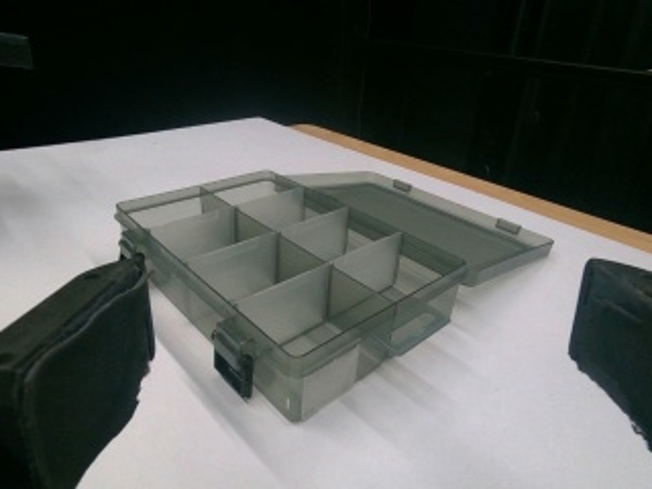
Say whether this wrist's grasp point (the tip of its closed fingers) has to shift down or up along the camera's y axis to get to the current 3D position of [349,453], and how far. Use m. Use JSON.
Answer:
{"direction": "down", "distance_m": 0.085}

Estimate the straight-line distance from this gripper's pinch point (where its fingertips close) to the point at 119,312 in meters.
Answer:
0.06

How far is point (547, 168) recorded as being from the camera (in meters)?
1.63

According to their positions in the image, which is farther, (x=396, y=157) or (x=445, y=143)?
(x=445, y=143)

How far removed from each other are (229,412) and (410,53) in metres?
1.32

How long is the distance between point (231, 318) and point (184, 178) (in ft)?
0.98

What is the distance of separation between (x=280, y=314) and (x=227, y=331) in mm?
37

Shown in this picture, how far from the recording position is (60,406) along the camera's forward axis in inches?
2.38

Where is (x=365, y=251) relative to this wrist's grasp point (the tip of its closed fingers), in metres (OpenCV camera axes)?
(0.016, -0.002, 0.155)

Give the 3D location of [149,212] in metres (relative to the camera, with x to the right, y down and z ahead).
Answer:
(-0.126, -0.023, 0.315)

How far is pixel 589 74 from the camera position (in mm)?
1010

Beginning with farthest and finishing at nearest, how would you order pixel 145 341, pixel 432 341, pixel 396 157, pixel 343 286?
pixel 396 157, pixel 432 341, pixel 343 286, pixel 145 341

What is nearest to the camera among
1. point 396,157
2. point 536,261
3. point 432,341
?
point 432,341

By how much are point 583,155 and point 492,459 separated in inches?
71.70

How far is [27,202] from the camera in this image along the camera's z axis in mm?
389

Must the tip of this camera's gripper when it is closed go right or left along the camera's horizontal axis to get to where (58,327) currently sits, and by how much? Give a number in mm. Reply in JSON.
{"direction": "left", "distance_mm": 46}

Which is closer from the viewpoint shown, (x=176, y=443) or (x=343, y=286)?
(x=176, y=443)

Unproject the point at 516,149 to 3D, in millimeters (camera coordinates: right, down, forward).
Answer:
(637, -318, 1482)

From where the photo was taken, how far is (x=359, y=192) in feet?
1.43

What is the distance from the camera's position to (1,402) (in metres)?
0.05

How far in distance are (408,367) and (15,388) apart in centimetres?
21.2

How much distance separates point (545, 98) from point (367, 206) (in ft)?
4.26

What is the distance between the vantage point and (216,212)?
11.75 inches

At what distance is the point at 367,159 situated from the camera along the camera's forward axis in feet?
1.84

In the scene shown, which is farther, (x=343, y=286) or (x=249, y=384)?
(x=343, y=286)

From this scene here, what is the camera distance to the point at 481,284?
320 millimetres

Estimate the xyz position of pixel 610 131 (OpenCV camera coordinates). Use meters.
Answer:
(1.048, -0.418, 1.629)
